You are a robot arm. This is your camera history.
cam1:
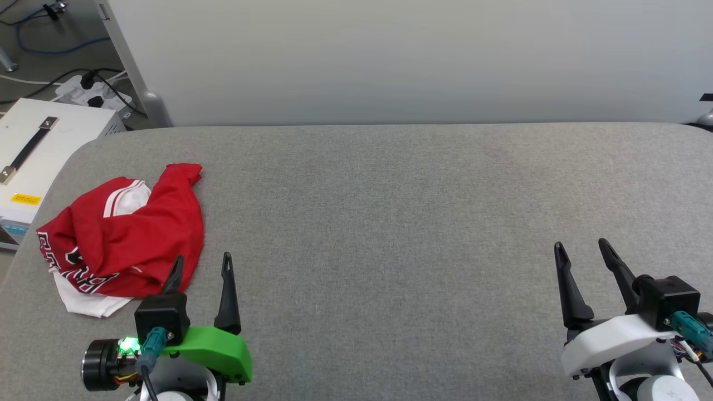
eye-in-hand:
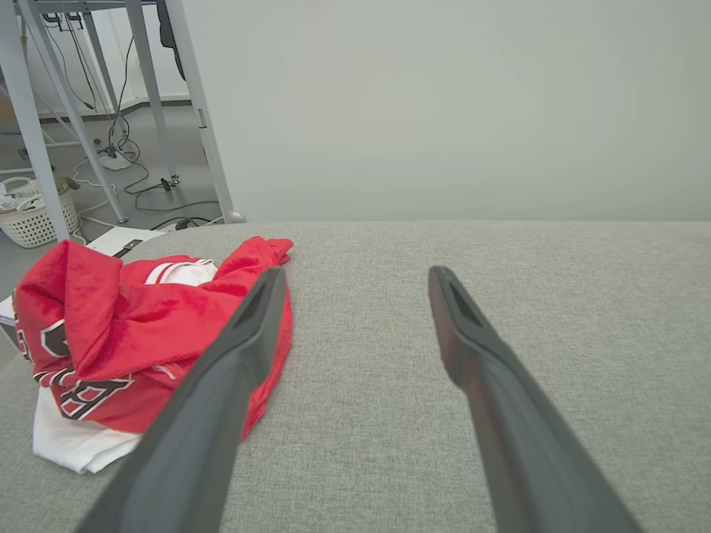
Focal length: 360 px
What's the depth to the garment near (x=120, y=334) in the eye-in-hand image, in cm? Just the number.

22.1

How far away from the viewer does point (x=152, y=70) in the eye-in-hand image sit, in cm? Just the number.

124.0

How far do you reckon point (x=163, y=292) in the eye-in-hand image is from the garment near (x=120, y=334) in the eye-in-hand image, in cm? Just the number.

5.4

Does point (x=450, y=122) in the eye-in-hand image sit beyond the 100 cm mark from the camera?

No

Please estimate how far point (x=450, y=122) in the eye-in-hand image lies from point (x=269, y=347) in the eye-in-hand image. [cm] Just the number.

59.8

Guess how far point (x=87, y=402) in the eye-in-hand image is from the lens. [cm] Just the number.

22.9

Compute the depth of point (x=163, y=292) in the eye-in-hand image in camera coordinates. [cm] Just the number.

26.9

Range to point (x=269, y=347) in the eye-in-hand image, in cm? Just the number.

8.6

